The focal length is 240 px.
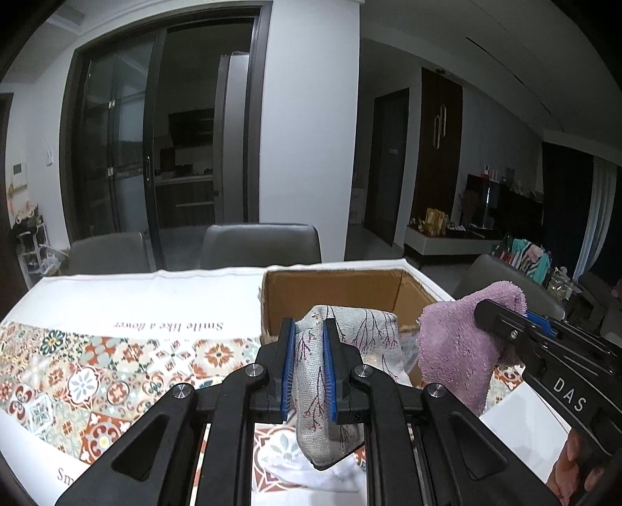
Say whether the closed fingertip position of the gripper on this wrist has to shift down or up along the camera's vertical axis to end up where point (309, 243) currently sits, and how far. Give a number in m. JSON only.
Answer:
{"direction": "up", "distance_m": 0.100}

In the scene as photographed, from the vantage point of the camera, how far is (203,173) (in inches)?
119.56

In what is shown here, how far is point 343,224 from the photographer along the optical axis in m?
1.579

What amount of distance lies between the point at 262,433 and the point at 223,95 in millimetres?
1761

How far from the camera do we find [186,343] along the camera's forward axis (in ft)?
1.293

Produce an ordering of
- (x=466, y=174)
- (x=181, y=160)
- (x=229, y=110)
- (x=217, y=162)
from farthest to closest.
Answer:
1. (x=181, y=160)
2. (x=466, y=174)
3. (x=217, y=162)
4. (x=229, y=110)

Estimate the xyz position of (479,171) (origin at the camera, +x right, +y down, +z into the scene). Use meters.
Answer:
(2.269, -1.242, 2.395)

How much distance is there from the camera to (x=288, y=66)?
1048 millimetres

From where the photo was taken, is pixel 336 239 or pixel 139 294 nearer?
pixel 139 294

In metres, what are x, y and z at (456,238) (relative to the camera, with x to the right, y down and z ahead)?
(1.650, -0.294, 2.289)

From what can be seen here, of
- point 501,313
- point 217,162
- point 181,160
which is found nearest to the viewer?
point 501,313

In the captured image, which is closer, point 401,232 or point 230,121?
point 230,121

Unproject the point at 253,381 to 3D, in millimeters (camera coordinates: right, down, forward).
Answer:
(-18, 38, 71)

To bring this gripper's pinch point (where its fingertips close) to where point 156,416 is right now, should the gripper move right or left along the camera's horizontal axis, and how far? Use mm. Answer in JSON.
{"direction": "left", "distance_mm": 45}

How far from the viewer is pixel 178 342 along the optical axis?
393 mm

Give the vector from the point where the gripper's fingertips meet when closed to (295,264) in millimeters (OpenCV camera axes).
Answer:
(-39, -35, 597)

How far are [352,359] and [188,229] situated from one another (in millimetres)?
3563

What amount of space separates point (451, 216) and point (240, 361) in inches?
120.43

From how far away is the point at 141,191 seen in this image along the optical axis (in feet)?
4.212

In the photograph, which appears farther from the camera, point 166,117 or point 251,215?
point 166,117

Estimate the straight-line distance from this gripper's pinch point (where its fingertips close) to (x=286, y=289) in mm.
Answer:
238

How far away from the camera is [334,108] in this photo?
1.223 metres

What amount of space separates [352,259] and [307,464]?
242.4cm

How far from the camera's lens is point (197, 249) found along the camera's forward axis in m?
2.562

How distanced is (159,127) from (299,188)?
9.301 feet

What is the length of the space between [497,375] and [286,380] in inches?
19.16

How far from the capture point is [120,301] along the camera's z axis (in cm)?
47.6
